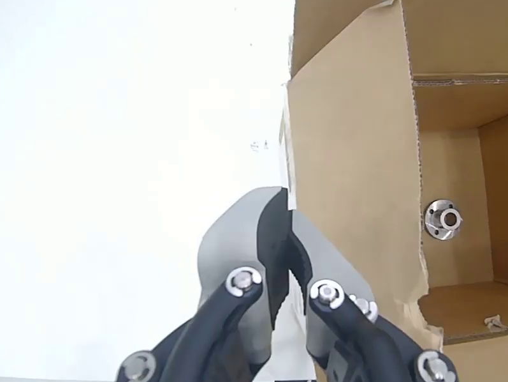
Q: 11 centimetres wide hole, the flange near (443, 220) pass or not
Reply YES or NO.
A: YES
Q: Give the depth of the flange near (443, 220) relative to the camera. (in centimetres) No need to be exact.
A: 41 centimetres
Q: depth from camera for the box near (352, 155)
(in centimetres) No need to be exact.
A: 19 centimetres
